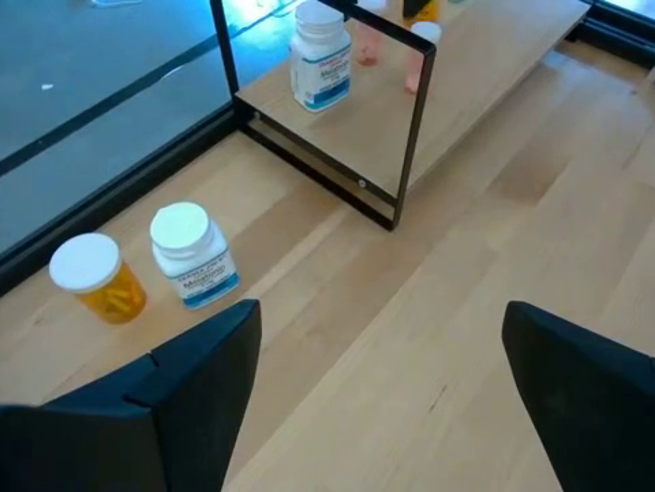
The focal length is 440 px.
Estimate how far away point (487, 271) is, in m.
0.380
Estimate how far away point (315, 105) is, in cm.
41.0
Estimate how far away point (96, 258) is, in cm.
30.0
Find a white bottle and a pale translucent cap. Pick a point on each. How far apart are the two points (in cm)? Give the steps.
White bottle: pixel (191, 248), depth ≈ 29.3 cm
Pale translucent cap: pixel (85, 260), depth ≈ 29.8 cm
Difference in the image plane ≈ 7.5 cm
Depth difference = 29.8 − 29.3 = 0.5 cm
Distance = √(difference in the image plane² + depth difference²) = √(7.5² + 0.5²) = 7.5 cm
